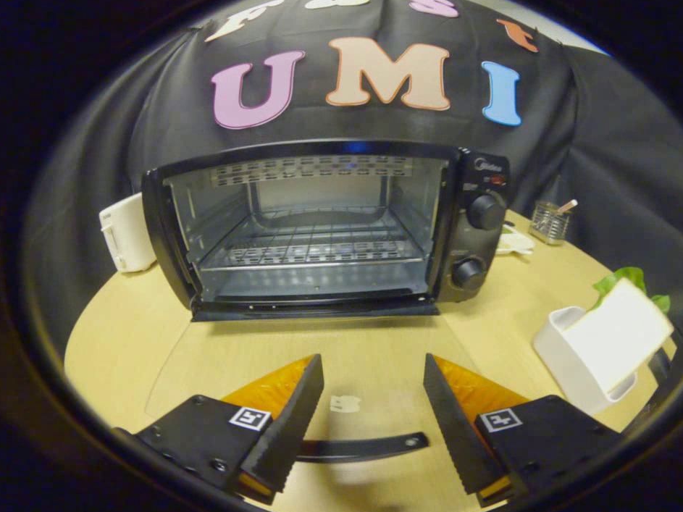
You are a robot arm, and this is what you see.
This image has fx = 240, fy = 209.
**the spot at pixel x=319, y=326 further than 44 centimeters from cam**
No.

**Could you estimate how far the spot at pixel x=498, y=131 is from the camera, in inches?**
I'd say 21.6 inches.

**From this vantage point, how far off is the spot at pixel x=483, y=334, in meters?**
It's 0.205 meters away.

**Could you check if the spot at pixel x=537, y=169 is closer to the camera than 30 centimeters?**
No.

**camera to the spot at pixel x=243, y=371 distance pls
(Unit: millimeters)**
It's roughly 185 millimeters from the lens.

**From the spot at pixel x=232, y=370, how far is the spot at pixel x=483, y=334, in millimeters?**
About 260 millimeters apart.

